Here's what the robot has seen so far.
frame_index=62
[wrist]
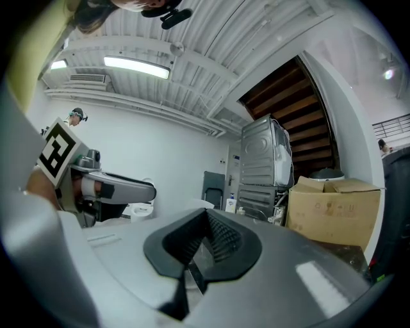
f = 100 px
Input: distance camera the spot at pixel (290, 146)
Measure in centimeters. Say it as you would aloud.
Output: One hundred eight centimetres.
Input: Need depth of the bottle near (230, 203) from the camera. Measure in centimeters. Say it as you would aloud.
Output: Eighty-three centimetres.
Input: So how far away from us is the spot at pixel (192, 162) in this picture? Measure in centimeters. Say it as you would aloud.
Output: Two hundred forty-three centimetres.
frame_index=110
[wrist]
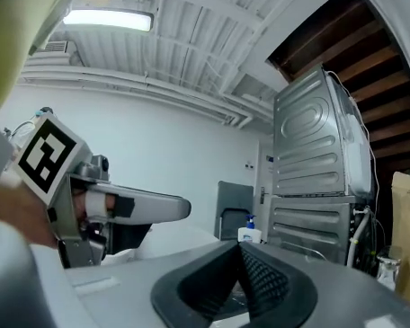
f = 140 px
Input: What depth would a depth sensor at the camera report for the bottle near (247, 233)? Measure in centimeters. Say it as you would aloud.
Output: Forty-five centimetres.
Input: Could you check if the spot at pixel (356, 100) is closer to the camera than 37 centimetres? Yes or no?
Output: No.
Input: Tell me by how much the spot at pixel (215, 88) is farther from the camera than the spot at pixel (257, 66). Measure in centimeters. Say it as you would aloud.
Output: Seventy-five centimetres.
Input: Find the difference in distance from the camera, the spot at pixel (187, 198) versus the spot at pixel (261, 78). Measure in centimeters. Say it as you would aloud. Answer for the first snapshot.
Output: One hundred twenty centimetres.
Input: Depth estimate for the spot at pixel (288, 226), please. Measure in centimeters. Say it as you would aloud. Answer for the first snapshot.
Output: Forty-two centimetres.
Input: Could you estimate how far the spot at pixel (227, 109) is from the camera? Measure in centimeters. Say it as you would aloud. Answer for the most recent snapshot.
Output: Two hundred fourteen centimetres.
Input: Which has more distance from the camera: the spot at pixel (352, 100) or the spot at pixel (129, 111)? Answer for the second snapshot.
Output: The spot at pixel (129, 111).
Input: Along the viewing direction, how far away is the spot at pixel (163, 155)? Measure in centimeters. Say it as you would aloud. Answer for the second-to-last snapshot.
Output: Two hundred fifteen centimetres.
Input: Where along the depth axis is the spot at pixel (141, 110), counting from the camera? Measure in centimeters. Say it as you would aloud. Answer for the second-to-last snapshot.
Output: One hundred ninety-three centimetres.
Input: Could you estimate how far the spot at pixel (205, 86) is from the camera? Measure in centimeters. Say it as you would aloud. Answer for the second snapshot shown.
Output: Two hundred fourteen centimetres.
